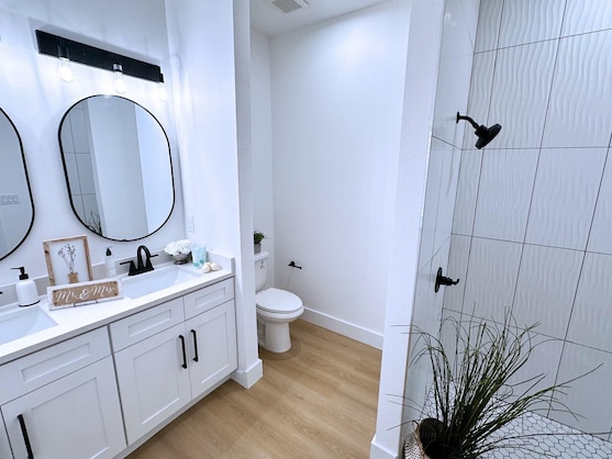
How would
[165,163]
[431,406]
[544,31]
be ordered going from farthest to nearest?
[165,163]
[431,406]
[544,31]

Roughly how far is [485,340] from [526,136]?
1227mm

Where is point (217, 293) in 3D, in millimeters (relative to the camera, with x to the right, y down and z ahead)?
(-543, 396, 1781)

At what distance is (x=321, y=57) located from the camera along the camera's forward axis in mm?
2304

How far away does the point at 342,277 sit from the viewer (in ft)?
8.26

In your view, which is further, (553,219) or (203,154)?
(203,154)

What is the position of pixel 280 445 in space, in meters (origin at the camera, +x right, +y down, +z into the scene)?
(-0.13, 1.18, 1.57)

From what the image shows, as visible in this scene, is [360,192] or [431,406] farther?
[360,192]

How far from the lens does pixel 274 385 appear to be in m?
2.00

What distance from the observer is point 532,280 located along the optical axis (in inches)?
60.7

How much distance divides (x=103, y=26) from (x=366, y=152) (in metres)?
1.79

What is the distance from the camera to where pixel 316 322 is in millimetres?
2755

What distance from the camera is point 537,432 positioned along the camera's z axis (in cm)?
160

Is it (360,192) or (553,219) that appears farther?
(360,192)

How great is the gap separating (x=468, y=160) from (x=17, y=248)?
2.45 meters

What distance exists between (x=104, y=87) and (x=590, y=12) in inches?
99.8

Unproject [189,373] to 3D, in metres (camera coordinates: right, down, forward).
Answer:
(-0.67, 0.84, 1.69)

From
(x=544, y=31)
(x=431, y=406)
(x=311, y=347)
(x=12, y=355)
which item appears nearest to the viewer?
(x=12, y=355)

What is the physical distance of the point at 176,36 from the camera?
1.90 metres

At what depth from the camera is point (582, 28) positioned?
128cm

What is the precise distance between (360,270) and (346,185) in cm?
73

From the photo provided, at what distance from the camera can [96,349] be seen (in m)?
1.29

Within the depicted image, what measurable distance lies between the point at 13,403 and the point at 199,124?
62.0 inches
